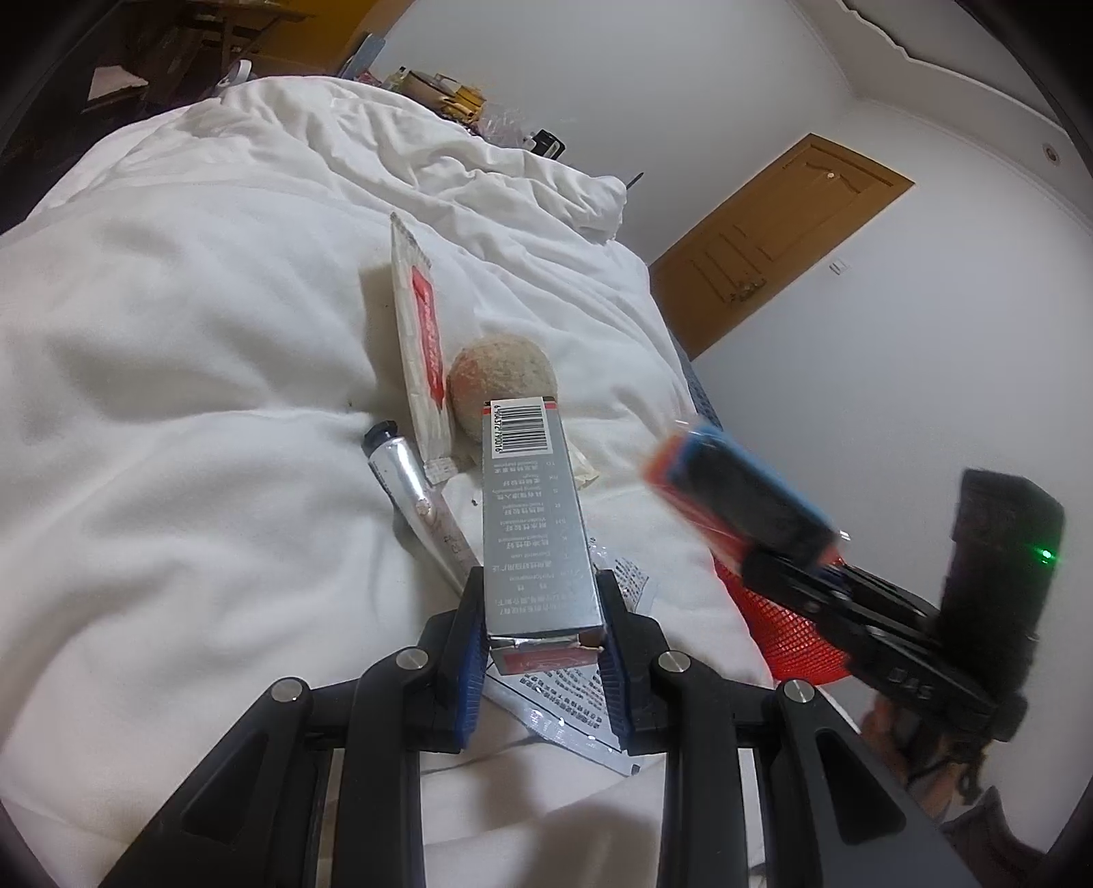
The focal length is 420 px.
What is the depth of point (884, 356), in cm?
118.8
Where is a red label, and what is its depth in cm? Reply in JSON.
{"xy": [427, 313], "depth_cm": 20.9}
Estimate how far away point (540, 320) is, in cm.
36.1
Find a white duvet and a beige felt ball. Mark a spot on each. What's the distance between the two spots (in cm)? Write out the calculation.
White duvet: at (199, 346), depth ~ 10.3 cm
Beige felt ball: at (503, 365), depth ~ 22.3 cm
Gap in the image plane ~ 9.7 cm
Depth gap = 22.3 - 10.3 = 12.0 cm
Total distance = sqrt(gap in the image plane**2 + depth gap**2) = sqrt(9.7**2 + 12.0**2) = 15.4 cm
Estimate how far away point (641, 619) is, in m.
0.093
